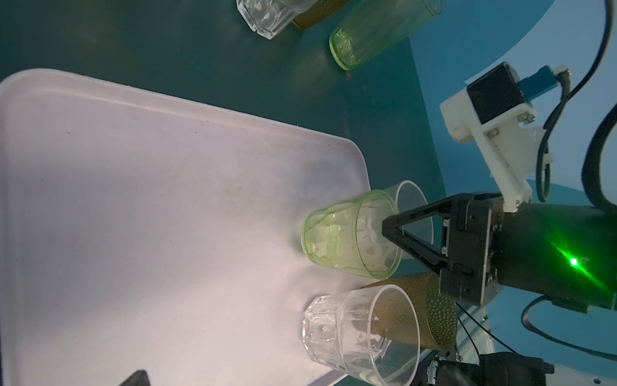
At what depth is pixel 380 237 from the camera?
0.259 metres

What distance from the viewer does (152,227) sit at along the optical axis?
0.208m

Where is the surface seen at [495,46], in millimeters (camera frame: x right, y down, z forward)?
(390, -284, 640)

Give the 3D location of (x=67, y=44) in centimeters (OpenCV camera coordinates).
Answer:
(-17.5, -10.0, 20.3)

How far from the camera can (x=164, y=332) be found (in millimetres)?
195

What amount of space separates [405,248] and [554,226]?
101 millimetres

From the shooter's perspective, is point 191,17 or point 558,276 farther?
point 191,17

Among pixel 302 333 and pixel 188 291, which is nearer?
pixel 188 291

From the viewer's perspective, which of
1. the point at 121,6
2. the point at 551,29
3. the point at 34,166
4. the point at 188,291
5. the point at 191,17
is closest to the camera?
the point at 34,166

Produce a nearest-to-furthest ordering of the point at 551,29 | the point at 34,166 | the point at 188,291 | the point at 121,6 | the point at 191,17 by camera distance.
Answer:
the point at 34,166, the point at 188,291, the point at 121,6, the point at 191,17, the point at 551,29

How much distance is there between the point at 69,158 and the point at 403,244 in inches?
10.31

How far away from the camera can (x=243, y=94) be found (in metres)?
0.307

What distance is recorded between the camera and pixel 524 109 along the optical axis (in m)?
0.184

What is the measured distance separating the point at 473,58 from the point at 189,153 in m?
0.673

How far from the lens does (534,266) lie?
179 millimetres

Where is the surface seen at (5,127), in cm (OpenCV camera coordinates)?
(-18.4, -3.7, 16.4)

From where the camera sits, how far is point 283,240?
0.293m

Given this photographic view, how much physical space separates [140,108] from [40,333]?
6.24 inches

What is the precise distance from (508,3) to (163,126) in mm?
723

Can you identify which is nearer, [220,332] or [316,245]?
[220,332]

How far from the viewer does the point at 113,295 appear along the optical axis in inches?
7.08

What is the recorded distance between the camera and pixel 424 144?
632 mm

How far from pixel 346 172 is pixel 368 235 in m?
0.158
